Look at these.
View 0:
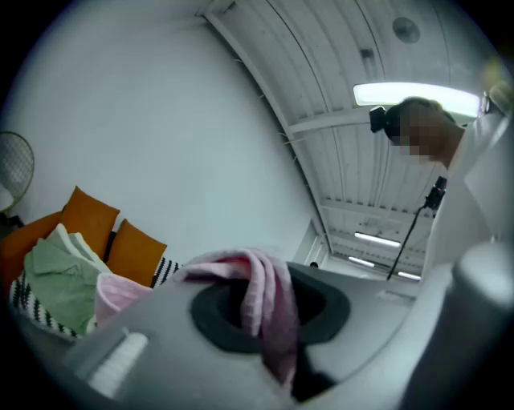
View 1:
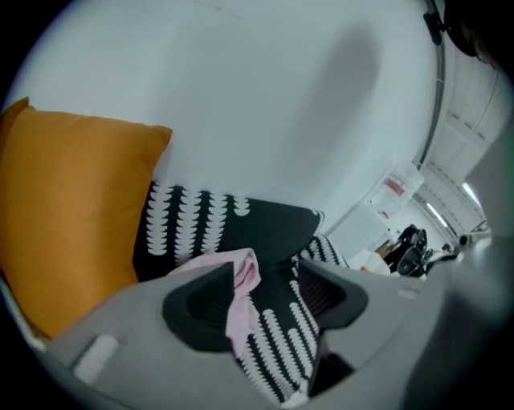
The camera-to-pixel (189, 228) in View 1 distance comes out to 0.34 m.
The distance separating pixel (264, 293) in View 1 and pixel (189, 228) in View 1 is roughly 0.40 m.
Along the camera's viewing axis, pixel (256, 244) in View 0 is 1.89 m out.
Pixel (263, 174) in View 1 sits 0.40 m from the camera.
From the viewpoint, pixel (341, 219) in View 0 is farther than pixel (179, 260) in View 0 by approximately 2.39 m.
